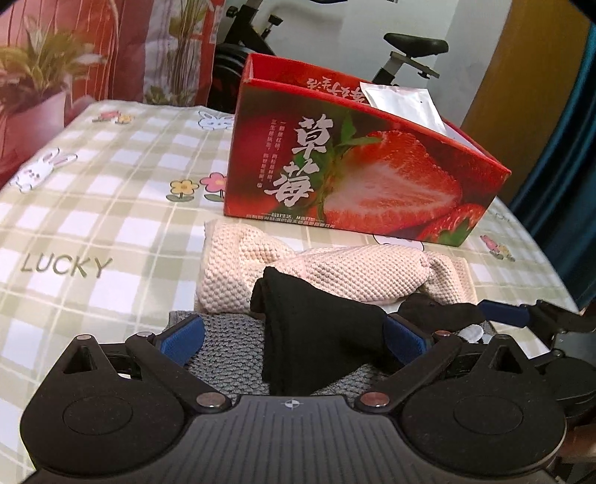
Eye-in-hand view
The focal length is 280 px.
1. How much distance lies between the desk at x=93, y=223 and the grey cloth at x=227, y=348, point to point? A rough figure will do. Reply in plain English.
Taking depth into account, the desk at x=93, y=223 and the grey cloth at x=227, y=348 are 181 millimetres apart.
2. Roughly how far is pixel x=488, y=102 from pixel x=137, y=284 in the actual scene? A rough figure will do. Reply in plain English.
The Euclidean distance from pixel x=488, y=102 to pixel x=137, y=284 measures 912 millimetres.
3. Depth reading at the grey cloth at x=227, y=348? A rough figure will do. Reply in plain English.
The distance from the camera to the grey cloth at x=227, y=348 is 137 millimetres.
4. Estimate how far from the lens pixel x=491, y=423 is. A rough figure will do. Reply in plain English.
Pixel x=491, y=423 sits 41 millimetres from the camera.
5. Could you estimate how far the desk at x=93, y=223 is from the camera? A rough figure will do. Reply in plain English.
Measured from the camera, the desk at x=93, y=223 is 206 millimetres away.
